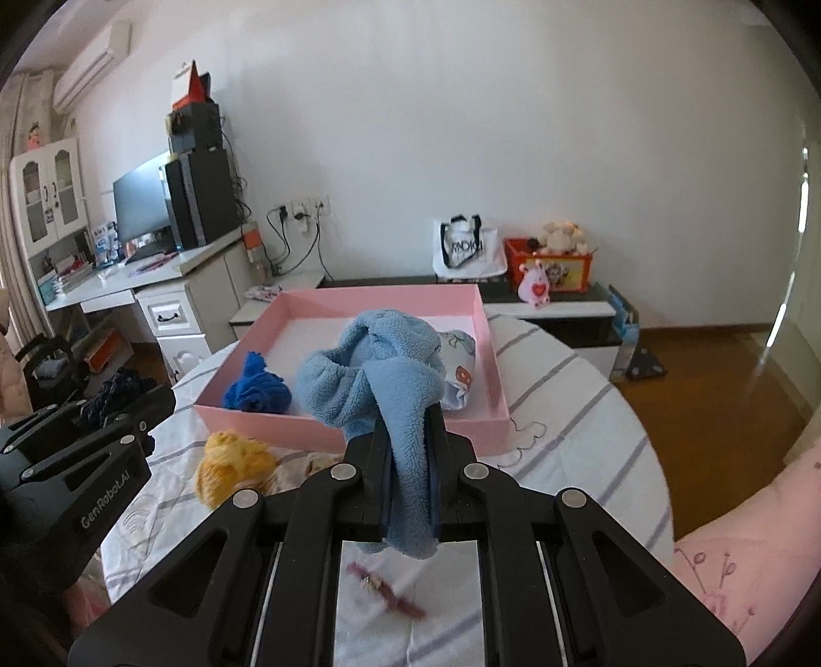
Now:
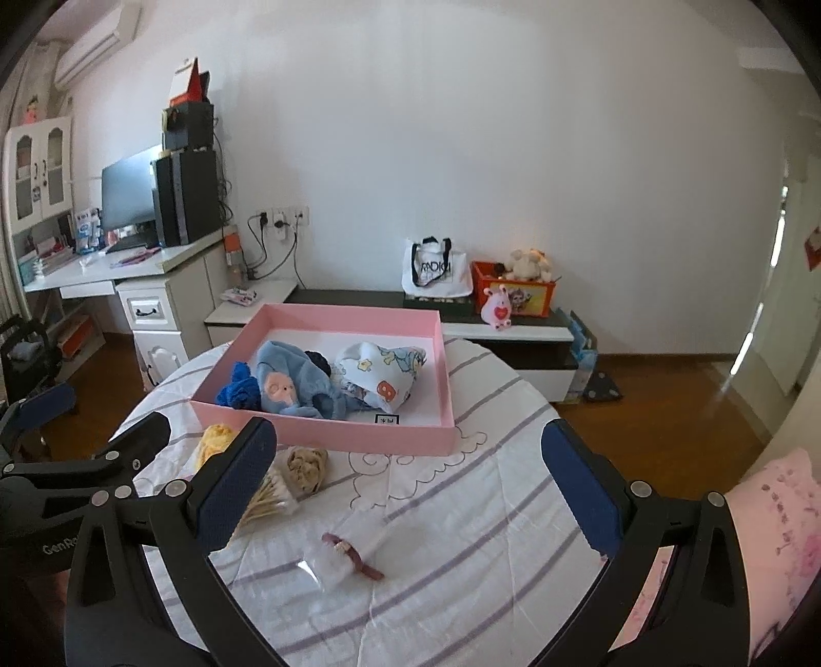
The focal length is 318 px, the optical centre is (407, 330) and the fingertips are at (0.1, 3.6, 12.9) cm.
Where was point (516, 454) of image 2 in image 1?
[582, 446]
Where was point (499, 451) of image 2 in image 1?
[562, 444]
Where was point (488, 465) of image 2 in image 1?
[550, 462]
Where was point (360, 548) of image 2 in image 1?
[394, 582]
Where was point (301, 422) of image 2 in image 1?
[321, 424]
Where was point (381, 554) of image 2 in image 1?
[422, 586]
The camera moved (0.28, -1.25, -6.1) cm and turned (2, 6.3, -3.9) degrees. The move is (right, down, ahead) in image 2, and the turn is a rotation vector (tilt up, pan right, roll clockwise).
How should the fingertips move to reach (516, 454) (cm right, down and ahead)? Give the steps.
In image 1: (582, 446)
Lens distortion: too large to triangulate
Depth ≈ 30.7 cm
Right of the camera ≈ 11.7 cm
Down from the camera ≈ 13.2 cm
From the fingertips = (right, down, depth) - fingertips = (11.7, 13.2, 30.7) - (0.1, 3.6, 12.9) = (11.6, 9.6, 17.8) cm
If I closed now, would that point be between the fingertips? no
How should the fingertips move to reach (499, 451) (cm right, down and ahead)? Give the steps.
In image 1: (562, 444)
Lens distortion: too large to triangulate
Depth ≈ 31.2 cm
Right of the camera ≈ 9.8 cm
Down from the camera ≈ 12.9 cm
From the fingertips = (right, down, depth) - fingertips = (9.8, 12.9, 31.2) - (0.1, 3.6, 12.9) = (9.7, 9.3, 18.3) cm
If I closed now, would that point be between the fingertips? no
